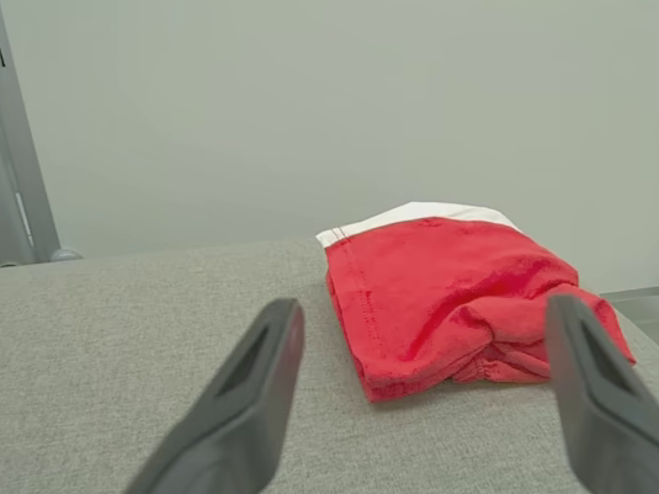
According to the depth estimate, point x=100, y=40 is 63 cm from the camera.
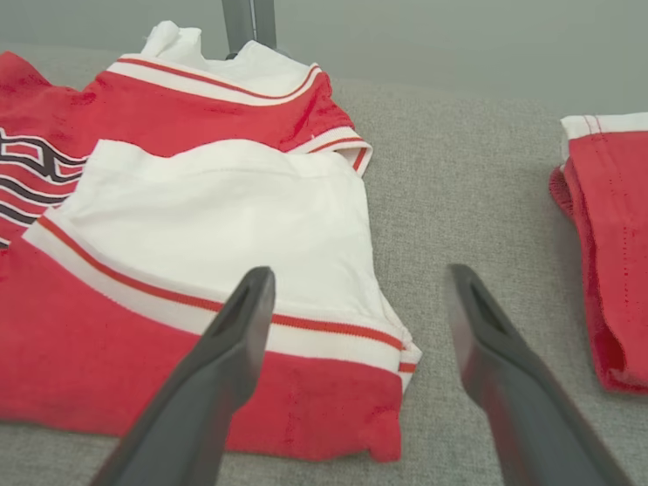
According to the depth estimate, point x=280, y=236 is 19 cm from the camera.
